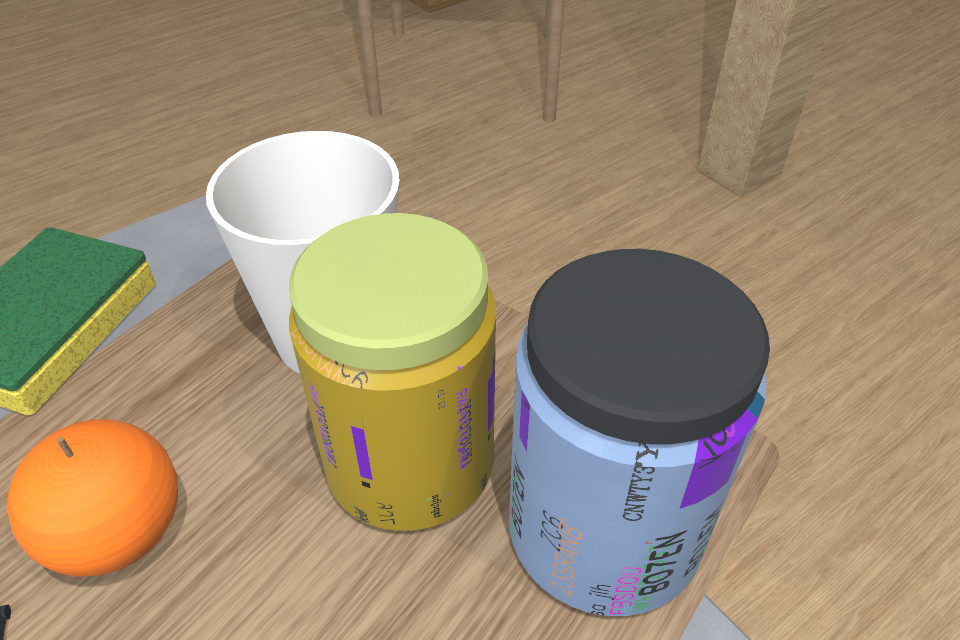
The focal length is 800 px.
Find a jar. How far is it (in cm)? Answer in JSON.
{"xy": [630, 425], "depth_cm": 23.5}
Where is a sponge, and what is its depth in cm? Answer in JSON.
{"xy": [61, 309], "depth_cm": 41.0}
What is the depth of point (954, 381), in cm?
121.7
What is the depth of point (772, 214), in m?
1.504
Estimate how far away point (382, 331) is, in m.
0.267
